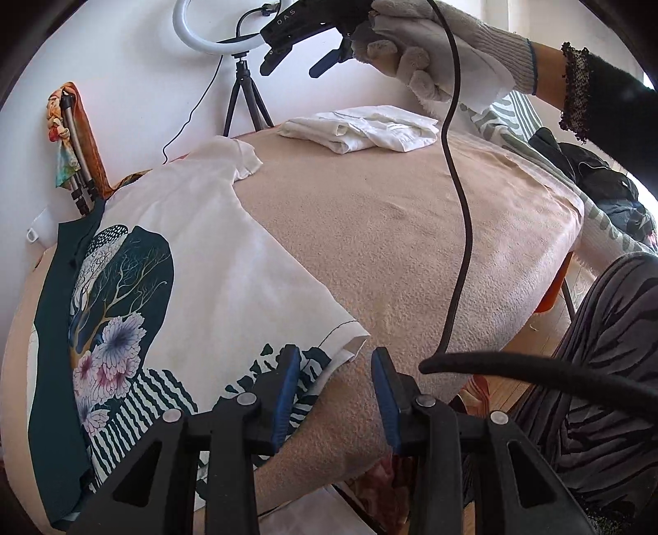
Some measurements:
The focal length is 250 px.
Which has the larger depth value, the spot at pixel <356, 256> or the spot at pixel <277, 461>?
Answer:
The spot at pixel <356, 256>.
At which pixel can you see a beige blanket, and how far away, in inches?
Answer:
<391, 231>, 8 in
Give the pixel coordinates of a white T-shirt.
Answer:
<214, 264>
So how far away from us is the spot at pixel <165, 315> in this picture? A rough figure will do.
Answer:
6 in.
